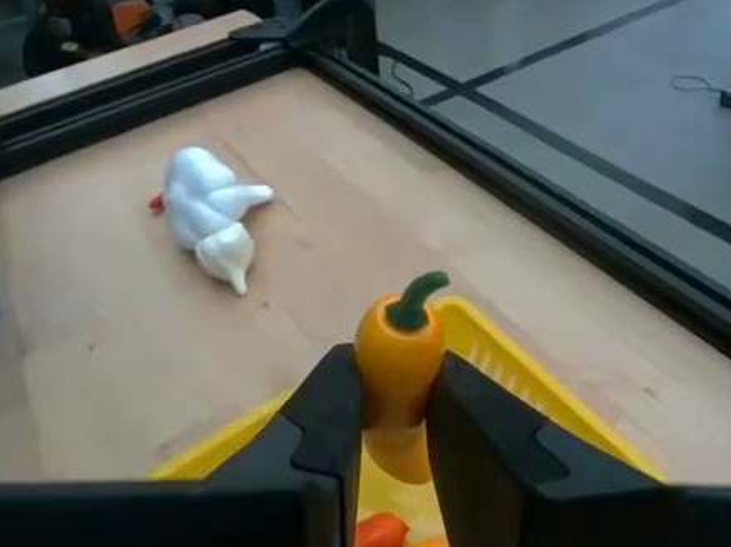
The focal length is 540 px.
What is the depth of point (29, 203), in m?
0.414
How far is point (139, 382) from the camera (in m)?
0.284
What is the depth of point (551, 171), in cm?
171.4
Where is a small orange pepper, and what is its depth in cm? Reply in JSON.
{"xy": [395, 360], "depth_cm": 9.3}
